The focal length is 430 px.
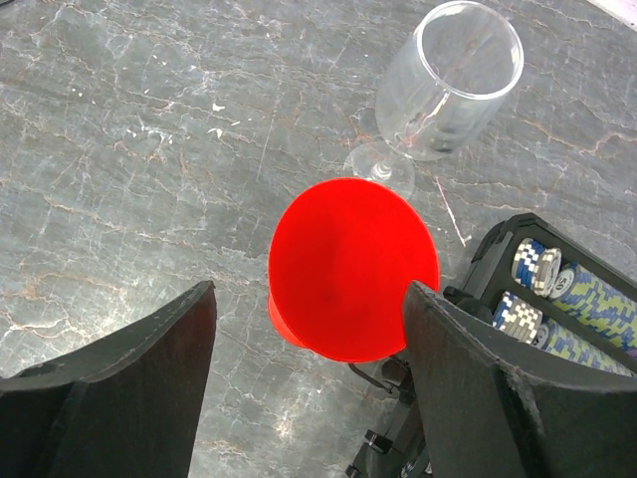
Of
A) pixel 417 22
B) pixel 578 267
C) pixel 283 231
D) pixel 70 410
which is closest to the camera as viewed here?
pixel 70 410

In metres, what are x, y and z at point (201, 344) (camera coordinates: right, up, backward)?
(-0.035, -0.031, -0.127)

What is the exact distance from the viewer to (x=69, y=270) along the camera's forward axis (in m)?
0.334

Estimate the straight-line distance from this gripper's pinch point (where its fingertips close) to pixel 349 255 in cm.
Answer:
5.6

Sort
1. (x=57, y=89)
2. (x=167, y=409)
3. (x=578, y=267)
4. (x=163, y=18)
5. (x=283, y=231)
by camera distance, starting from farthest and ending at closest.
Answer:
(x=163, y=18)
(x=57, y=89)
(x=578, y=267)
(x=283, y=231)
(x=167, y=409)

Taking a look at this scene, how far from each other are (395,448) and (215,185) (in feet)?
0.803

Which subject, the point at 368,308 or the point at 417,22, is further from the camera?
the point at 417,22

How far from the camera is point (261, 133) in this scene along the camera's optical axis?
385mm

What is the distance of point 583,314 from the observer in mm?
323

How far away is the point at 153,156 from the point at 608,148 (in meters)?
0.440

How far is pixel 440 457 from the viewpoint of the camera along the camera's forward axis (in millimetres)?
107

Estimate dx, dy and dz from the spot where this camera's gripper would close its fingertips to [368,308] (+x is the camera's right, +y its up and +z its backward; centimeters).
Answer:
(2.6, -1.4, -4.8)

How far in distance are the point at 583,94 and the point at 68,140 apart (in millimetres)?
499

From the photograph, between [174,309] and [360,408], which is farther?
[360,408]

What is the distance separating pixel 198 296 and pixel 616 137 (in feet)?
1.566

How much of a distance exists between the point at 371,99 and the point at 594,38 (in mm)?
269

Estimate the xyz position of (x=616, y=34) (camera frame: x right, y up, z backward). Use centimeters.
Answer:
(32.7, 22.5, -47.3)

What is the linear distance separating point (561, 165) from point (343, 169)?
0.717 feet

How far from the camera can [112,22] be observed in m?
0.391

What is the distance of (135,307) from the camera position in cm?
33.5

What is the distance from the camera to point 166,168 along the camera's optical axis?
365mm

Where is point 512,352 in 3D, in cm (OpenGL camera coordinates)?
(3.9, -2.3, -8.6)

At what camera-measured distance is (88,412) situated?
0.208 ft

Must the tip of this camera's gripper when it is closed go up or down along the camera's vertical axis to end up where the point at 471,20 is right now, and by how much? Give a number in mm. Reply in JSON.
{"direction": "up", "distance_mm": 134}

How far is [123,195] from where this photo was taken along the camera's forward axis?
0.355m

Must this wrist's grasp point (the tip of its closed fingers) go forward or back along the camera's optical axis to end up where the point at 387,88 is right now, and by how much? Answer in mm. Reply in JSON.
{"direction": "forward", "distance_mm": 105}

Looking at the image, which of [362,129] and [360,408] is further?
[362,129]
